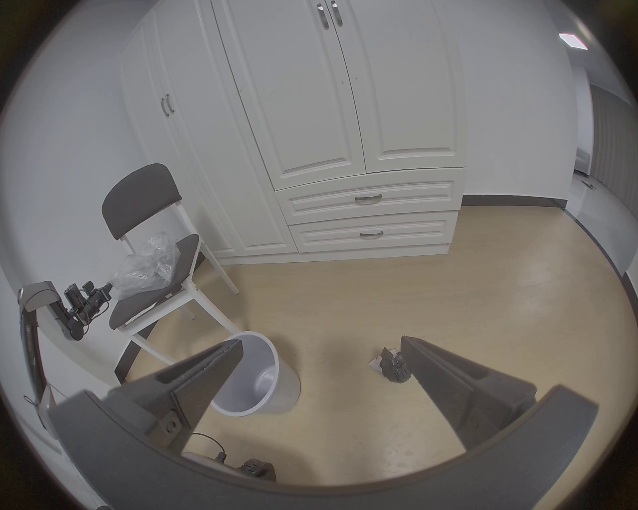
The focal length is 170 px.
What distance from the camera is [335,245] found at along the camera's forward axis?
2.864 ft

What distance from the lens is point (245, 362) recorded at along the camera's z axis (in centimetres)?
48.9

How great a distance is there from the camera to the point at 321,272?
914mm

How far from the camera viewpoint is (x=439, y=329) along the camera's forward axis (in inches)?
20.41

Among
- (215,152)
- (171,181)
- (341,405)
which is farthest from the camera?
(215,152)

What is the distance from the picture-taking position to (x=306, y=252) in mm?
958

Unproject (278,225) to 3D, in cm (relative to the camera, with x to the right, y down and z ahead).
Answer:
(-20.7, -15.2, 85.7)

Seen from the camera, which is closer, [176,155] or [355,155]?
[355,155]

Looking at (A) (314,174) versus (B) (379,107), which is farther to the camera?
(A) (314,174)

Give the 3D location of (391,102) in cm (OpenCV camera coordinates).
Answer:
(23.6, -49.9, 42.2)

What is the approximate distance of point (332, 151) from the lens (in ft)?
1.893

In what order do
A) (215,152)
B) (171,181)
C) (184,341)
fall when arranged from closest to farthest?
1. (171,181)
2. (215,152)
3. (184,341)

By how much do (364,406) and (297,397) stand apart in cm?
21.2

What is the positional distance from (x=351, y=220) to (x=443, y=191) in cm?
40.6

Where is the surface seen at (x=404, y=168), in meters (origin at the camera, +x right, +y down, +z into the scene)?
(0.316, -0.323, 0.557)

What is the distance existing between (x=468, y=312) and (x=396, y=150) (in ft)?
2.191

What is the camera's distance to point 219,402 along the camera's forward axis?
32.7 centimetres

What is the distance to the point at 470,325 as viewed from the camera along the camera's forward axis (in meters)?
0.481

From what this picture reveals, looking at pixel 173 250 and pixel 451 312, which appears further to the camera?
pixel 451 312

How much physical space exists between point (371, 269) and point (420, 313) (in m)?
0.320

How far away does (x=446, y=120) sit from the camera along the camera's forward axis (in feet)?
1.326

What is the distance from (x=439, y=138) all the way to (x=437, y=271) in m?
0.565

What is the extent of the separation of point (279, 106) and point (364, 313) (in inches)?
33.54
